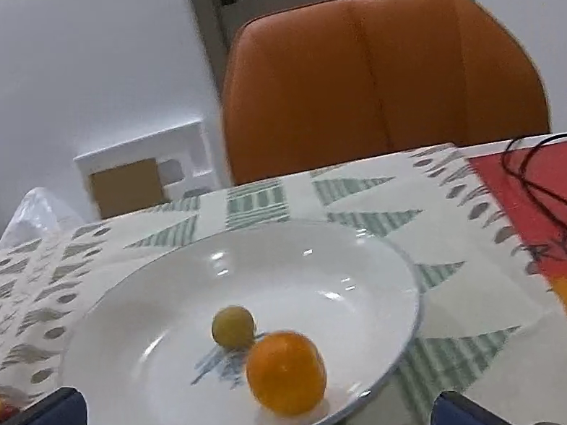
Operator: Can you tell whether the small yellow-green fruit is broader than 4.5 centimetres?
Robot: No
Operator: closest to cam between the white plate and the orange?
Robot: The orange
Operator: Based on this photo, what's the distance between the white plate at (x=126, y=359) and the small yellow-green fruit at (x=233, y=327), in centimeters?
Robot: 7.3 centimetres
